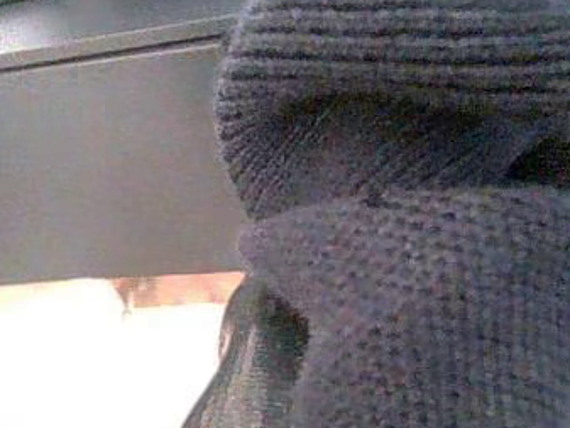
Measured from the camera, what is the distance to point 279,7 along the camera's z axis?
6.0cm

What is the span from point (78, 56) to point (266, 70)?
62.7 cm

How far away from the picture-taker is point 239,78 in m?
0.065

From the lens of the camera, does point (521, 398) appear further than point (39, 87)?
No

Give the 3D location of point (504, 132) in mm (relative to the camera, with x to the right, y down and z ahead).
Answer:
(19, -7, 57)

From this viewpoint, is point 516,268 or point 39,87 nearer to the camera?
point 516,268

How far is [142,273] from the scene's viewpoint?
0.863 meters

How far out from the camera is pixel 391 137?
0.060 meters

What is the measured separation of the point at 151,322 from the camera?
1108 millimetres

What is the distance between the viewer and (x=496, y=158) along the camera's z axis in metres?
0.058

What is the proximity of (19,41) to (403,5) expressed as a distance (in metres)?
0.679

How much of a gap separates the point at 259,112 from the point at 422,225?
21 mm

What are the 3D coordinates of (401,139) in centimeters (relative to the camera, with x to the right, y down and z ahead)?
(1.0, -0.6, 5.9)

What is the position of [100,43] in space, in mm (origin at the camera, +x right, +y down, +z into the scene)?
(-163, -152, 633)

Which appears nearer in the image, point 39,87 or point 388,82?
point 388,82

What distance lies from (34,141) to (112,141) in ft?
0.275

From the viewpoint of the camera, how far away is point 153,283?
1.162 meters

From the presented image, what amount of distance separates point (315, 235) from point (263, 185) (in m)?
0.012

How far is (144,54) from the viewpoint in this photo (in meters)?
0.629

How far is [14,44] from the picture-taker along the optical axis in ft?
2.185
